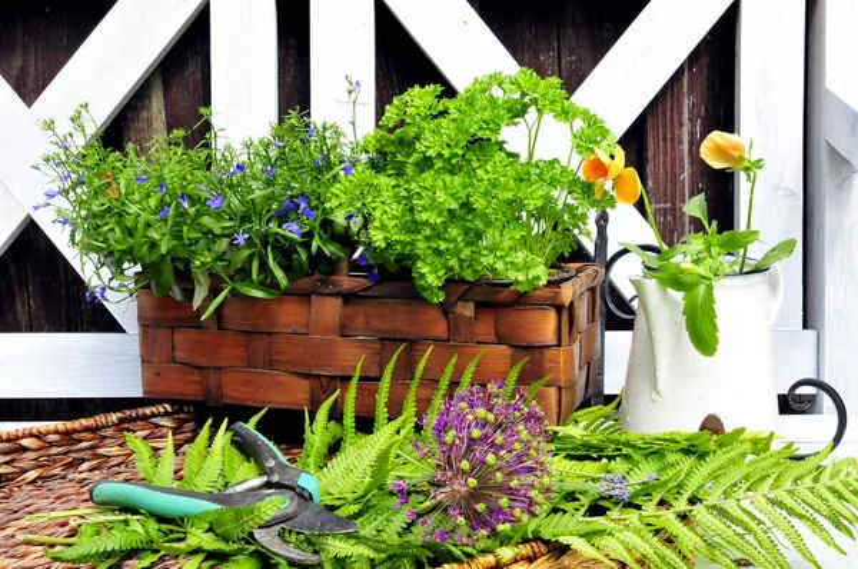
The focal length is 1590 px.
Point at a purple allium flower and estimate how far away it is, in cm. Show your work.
Location: (482, 465)
Edges: (448, 539), (519, 389)
Size in the image = sqrt((519 - 448)^2 + (539 - 389)^2) = 166 px
Physical size ≈ 11.4 cm
Distance = focal length * physical size / size in the image = 1590 * 11.4 / 166 = 109.2 cm
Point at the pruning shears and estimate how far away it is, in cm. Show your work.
Location: (242, 495)
Edges: (93, 486), (356, 526)
Size in the image = sqrt((356 - 93)^2 + (526 - 486)^2) = 266 px
Physical size ≈ 18.3 cm
Distance = focal length * physical size / size in the image = 1590 * 18.3 / 266 = 109.4 cm
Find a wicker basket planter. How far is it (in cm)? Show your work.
Location: (373, 329)
Edges: (142, 350), (597, 329)
Size in the image = sqrt((597 - 142)^2 + (350 - 329)^2) = 455 px
Physical size ≈ 37.1 cm
Distance = focal length * physical size / size in the image = 1590 * 37.1 / 455 = 129.6 cm
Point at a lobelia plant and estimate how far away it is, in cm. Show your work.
Location: (200, 209)
Edges: (35, 206), (355, 220)
Size in the image = sqrt((355 - 35)^2 + (220 - 206)^2) = 320 px
Physical size ≈ 26.3 cm
Distance = focal length * physical size / size in the image = 1590 * 26.3 / 320 = 130.7 cm
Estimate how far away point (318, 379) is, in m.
1.309
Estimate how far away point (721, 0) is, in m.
1.545
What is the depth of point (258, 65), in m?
1.564
